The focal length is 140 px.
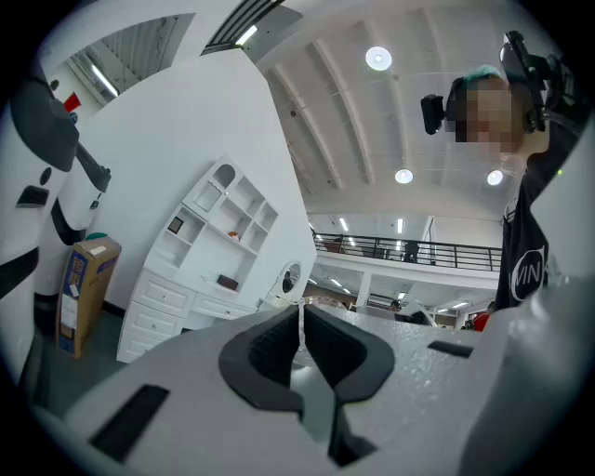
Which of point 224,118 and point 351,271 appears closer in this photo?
point 224,118

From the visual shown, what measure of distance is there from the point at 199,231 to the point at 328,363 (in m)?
1.45

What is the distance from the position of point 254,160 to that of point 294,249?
160.3 centimetres

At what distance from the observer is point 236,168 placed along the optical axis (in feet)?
4.32

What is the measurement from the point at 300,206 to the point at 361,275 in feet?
10.78

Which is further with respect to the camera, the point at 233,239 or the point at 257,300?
the point at 257,300

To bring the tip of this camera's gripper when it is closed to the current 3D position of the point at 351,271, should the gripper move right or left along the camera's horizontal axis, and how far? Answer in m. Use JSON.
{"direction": "right", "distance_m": 1.735}

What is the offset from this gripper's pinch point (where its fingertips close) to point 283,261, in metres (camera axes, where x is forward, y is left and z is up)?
(2.216, 0.276, -0.363)

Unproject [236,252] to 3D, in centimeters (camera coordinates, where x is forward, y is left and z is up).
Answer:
(166.9, 78.2, -19.4)

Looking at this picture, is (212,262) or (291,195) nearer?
(212,262)

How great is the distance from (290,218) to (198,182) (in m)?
1.55

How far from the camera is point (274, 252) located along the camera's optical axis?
2.15 meters

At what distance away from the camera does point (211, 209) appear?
3.841ft

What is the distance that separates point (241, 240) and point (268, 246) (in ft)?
2.01

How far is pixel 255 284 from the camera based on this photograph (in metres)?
1.86

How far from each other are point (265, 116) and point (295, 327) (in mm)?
2556

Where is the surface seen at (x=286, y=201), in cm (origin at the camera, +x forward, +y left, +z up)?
(229.5, 20.5, 59.7)

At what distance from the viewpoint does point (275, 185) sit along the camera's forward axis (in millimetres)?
2062

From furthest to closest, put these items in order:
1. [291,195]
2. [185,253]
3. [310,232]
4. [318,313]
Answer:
[310,232] → [291,195] → [185,253] → [318,313]

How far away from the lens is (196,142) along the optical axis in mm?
1114

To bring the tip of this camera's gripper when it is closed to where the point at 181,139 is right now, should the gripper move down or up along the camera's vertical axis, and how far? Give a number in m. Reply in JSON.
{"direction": "up", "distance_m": 1.021}

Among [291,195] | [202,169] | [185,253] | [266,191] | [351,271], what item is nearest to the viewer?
[185,253]

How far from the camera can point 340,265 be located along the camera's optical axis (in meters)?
4.46

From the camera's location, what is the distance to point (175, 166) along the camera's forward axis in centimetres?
100.2

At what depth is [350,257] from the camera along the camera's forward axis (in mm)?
4361

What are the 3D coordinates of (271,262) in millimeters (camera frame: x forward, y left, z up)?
(2115, 417, -395)

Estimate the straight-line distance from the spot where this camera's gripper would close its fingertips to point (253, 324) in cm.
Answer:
5.2
